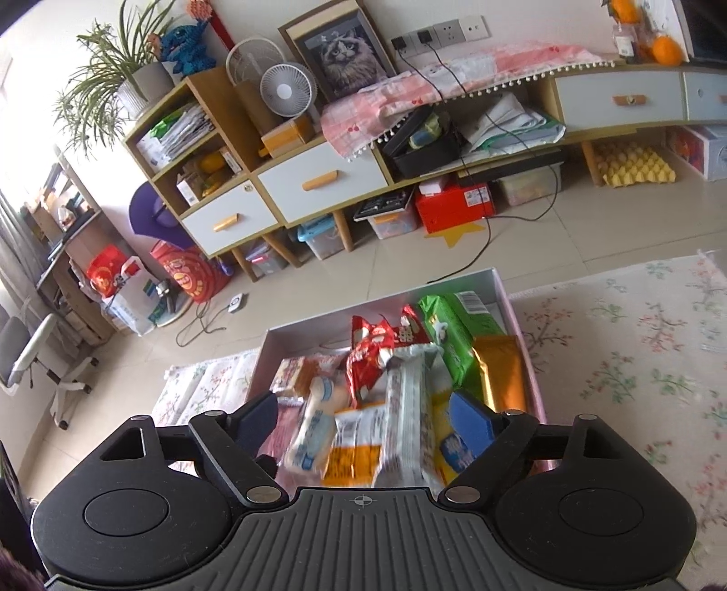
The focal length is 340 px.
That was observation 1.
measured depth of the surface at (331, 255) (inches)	47.9
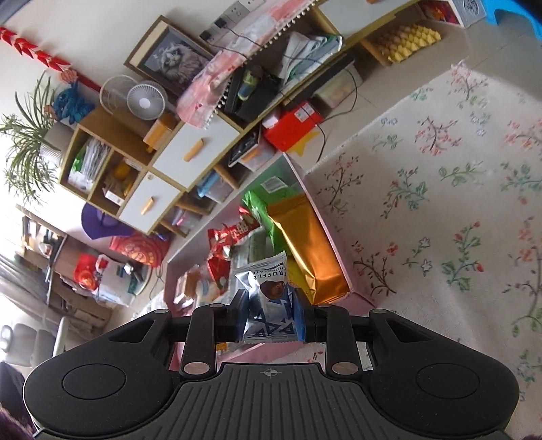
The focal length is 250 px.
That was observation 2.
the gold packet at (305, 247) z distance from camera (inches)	8.1
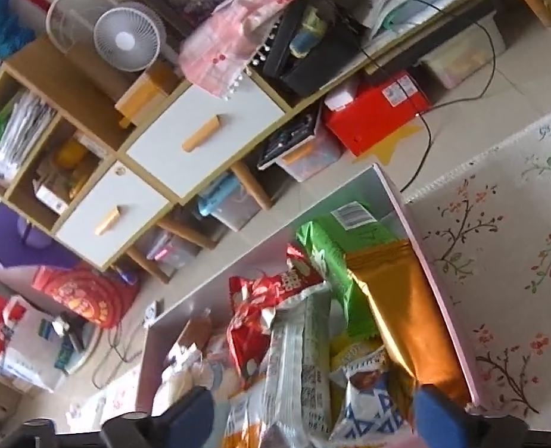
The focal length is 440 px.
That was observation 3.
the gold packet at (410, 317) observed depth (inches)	8.4
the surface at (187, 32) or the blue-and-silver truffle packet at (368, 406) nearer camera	blue-and-silver truffle packet at (368, 406)
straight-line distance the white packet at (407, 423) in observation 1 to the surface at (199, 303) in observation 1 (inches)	58.8
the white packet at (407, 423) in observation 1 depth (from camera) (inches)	8.5
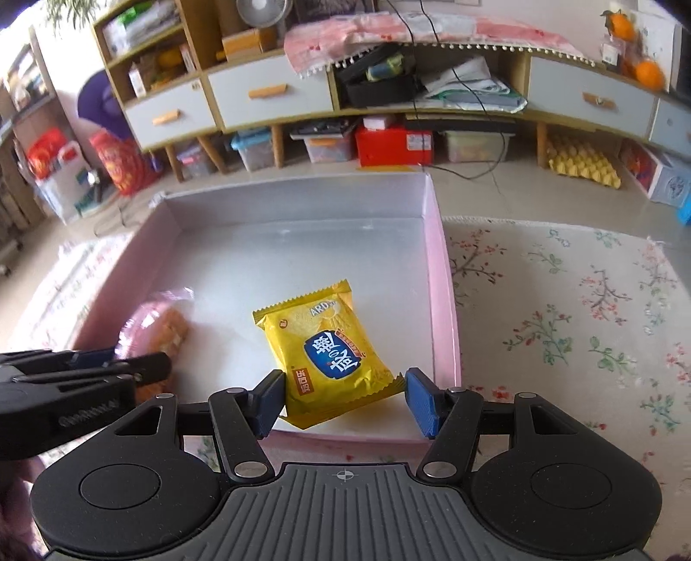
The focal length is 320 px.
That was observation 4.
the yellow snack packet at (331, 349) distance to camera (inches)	5.7
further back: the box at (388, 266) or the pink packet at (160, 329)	box
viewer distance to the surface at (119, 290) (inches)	8.6
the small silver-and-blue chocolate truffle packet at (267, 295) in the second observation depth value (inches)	4.8
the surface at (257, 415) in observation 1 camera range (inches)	4.5
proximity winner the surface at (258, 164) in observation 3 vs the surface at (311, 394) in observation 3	surface at (311, 394) in observation 3
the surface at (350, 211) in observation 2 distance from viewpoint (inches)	9.5
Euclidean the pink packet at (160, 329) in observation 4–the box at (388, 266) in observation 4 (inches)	6.7
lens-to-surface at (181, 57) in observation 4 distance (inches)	31.1
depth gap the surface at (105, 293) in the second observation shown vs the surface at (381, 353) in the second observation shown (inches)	57.1
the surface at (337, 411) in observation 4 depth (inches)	5.2
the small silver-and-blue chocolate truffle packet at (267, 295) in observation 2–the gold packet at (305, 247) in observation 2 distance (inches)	3.5
